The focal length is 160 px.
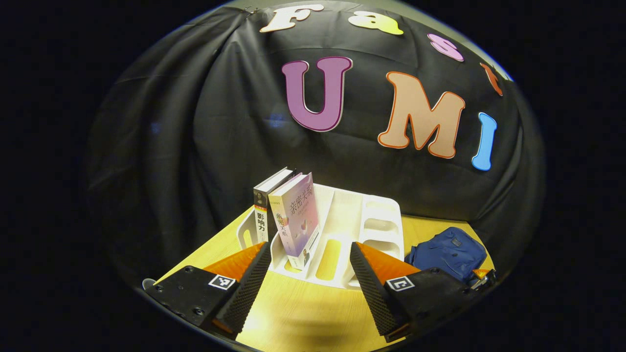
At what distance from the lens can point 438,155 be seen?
446mm

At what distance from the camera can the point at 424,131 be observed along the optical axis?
420mm

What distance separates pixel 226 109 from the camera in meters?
0.523

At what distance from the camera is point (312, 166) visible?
62.3 centimetres

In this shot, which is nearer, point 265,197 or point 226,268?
point 226,268

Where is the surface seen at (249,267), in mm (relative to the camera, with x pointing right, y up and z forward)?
(-44, -70, 87)

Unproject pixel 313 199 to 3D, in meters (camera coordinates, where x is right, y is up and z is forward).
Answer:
(0.001, -0.062, 0.417)

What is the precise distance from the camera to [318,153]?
1.924ft

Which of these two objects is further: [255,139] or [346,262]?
[255,139]

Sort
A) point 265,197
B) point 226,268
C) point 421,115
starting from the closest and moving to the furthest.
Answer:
1. point 226,268
2. point 265,197
3. point 421,115

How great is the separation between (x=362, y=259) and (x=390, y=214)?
0.295m

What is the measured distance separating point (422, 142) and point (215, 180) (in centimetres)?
89.7

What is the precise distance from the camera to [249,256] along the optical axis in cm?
10.2

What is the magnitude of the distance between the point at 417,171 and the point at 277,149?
1.884 feet

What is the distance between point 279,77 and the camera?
1.515 ft

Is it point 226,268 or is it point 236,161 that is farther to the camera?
point 236,161

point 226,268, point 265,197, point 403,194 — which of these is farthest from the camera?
point 403,194

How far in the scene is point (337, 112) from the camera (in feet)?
1.531

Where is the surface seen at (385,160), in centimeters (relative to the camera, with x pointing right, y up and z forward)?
(26.3, 7.8, 52.5)

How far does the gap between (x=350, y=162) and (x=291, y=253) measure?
1.336ft

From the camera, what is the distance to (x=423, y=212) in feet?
1.911

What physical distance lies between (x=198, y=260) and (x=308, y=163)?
0.557 meters

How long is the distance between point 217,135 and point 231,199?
1.176 feet
